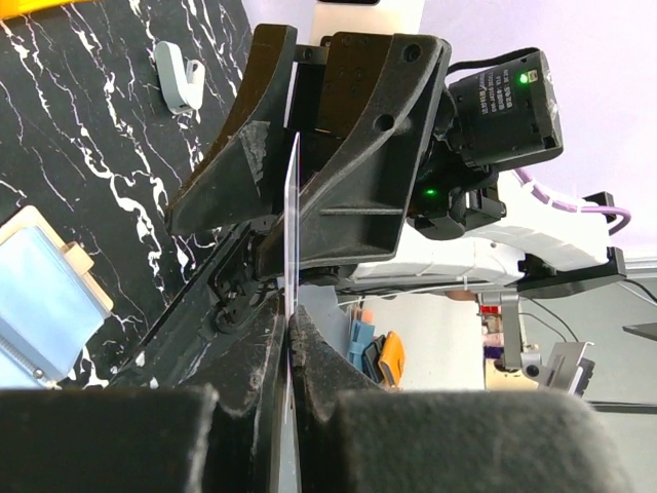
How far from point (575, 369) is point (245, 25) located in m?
0.705

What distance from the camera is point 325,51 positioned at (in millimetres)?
234

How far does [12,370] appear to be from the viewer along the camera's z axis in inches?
10.42

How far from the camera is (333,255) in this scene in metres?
0.202

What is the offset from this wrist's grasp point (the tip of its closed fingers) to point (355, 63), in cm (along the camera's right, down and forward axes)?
(2.8, -10.9, 7.2)

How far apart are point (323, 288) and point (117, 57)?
21.05 inches

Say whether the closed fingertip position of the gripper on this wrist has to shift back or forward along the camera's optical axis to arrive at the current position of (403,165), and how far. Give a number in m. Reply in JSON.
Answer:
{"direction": "forward", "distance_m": 0.062}

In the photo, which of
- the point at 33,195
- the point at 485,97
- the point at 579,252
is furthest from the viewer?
the point at 579,252

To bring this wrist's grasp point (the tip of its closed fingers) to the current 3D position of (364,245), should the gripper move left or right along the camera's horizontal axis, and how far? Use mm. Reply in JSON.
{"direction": "right", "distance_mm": 32}

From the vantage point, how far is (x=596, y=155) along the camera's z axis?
27.60 inches

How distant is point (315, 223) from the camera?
7.25 inches

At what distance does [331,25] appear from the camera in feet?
0.758

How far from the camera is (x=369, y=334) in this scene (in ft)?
3.134

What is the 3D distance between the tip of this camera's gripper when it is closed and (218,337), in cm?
37.5

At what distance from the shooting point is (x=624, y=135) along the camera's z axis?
2.215ft

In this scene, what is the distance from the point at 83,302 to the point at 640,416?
3.433m

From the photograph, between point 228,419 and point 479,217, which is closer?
point 228,419

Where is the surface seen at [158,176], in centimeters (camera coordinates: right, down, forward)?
(-16.8, -6.9, 42.6)

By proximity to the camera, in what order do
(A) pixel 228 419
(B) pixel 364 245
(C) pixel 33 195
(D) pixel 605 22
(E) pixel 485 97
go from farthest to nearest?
(D) pixel 605 22 → (C) pixel 33 195 → (E) pixel 485 97 → (B) pixel 364 245 → (A) pixel 228 419

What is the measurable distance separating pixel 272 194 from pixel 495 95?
0.140 metres

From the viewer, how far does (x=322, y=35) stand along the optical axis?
236mm

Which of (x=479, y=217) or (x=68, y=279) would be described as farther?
(x=479, y=217)

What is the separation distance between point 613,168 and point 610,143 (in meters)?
0.046

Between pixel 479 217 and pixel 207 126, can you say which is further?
pixel 207 126

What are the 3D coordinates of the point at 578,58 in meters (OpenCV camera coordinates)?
(0.336, -0.254, 0.625)

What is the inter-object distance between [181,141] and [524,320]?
28.96 inches

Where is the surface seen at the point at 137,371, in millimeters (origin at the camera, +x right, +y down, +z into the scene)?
(-169, 110, 376)
